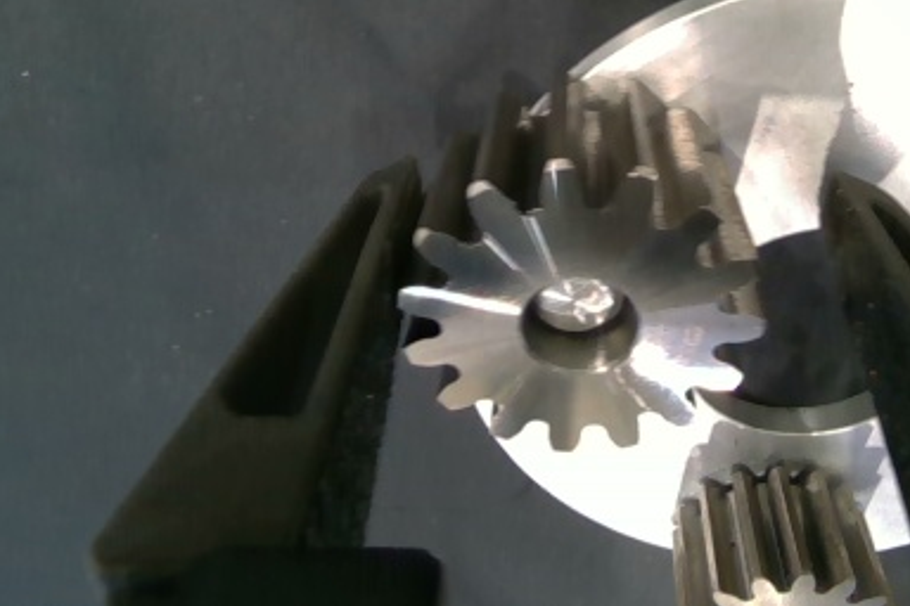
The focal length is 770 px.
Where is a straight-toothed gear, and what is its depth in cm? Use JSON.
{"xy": [778, 566], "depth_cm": 14.6}
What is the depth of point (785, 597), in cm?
14.2
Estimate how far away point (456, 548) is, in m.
0.192
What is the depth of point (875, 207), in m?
0.111
